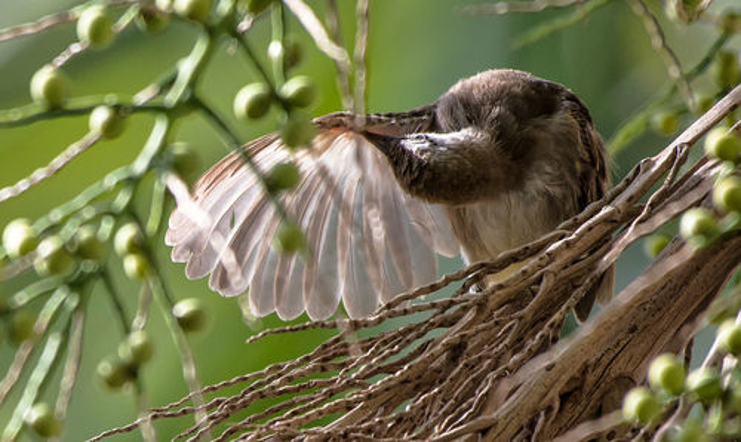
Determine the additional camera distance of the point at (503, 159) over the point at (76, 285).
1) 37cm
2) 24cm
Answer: 2
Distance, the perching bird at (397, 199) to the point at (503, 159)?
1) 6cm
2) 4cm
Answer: 2
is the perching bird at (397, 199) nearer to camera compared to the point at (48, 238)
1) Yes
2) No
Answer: 2
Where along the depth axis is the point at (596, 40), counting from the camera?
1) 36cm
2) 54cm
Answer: 2
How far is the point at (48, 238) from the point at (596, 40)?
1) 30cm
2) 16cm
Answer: 1
